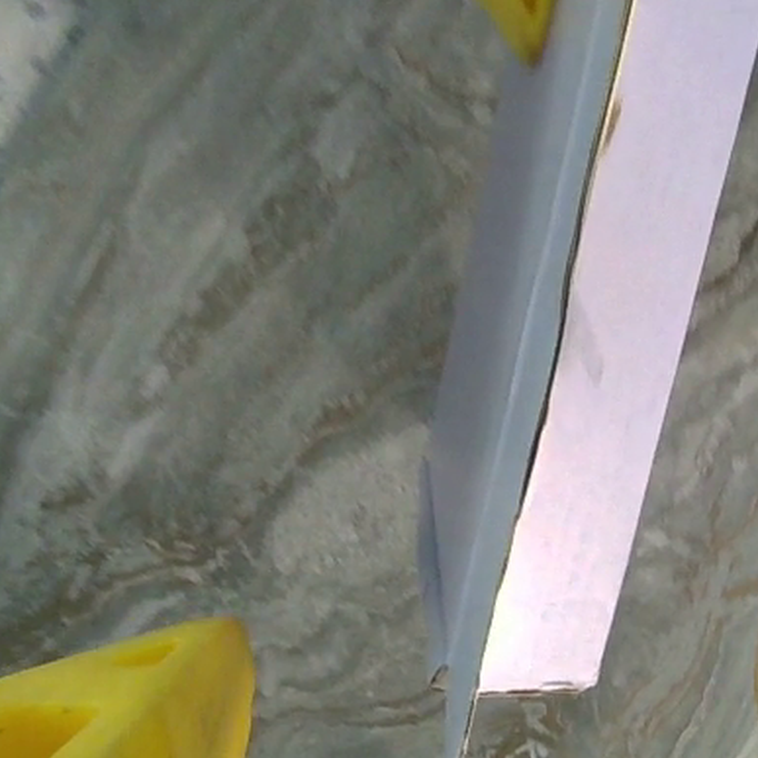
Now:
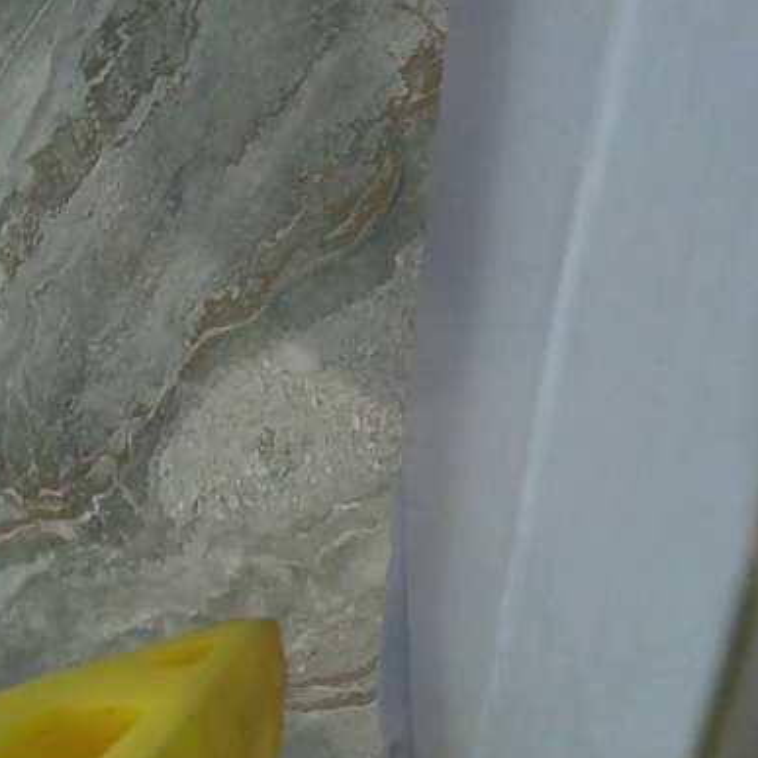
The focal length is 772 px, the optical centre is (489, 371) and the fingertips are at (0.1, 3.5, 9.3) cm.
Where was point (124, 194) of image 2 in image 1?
[268, 324]
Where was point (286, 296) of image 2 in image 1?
[384, 408]
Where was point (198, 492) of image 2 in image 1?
[303, 551]
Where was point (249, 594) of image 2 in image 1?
[334, 633]
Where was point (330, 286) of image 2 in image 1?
[418, 404]
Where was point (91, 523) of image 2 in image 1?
[215, 571]
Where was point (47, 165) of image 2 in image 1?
[212, 299]
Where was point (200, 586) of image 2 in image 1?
[296, 624]
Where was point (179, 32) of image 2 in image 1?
[322, 211]
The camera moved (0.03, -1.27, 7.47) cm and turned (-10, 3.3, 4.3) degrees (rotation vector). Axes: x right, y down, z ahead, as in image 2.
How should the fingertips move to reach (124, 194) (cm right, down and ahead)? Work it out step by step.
Same point in image 1: (268, 324)
Lens distortion: small
With the camera's turn undone = (268, 324) rotated by (10, -3.3, -4.3) degrees = (205, 203)
Parallax in x = 205 - 124 = 81 px
Pixels from centre = 205 - 489 = -284 px
Depth = (focal length × move right - pixels from centre × move ahead) / parallax = (772 × 0.03 - (-284) × 7.47) / 81 = (23.16 - (-2121.48)) / 81 = 2144.64 / 81 = 26.5 cm
Right of the camera = (x - centre x) × depth / focal length = (124 - 489) × 26.5 / 772 = -12.5 cm
Down from the camera = (y - centre y) × depth / focal length = (194 - 371) × 26.5 / 772 = -6.1 cm
Offset = (right, down, depth) - fingertips = (-12.5, -6.1, 26.5) - (0.1, 3.5, 9.3) = (-12.6, -9.6, 17.2) cm
Between the fingers? no
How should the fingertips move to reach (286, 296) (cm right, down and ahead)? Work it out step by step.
Same point in image 1: (384, 408)
Lens distortion: small
With the camera's turn undone = (384, 408) rotated by (10, -3.3, -4.3) degrees = (335, 282)
Parallax in x = 335 - 286 = 49 px
Pixels from centre = 335 - 489 = -154 px
Depth = (focal length × move right - pixels from centre × move ahead) / parallax = (772 × 0.03 - (-154) × 7.47) / 49 = (23.16 - (-1150.38)) / 49 = 1173.54 / 49 = 23.9 cm
Right of the camera = (x - centre x) × depth / focal length = (286 - 489) × 23.9 / 772 = -6.3 cm
Down from the camera = (y - centre y) × depth / focal length = (296 - 371) × 23.9 / 772 = -2.3 cm
Offset = (right, down, depth) - fingertips = (-6.3, -2.3, 23.9) - (0.1, 3.5, 9.3) = (-6.4, -5.8, 14.6) cm
Between the fingers? no
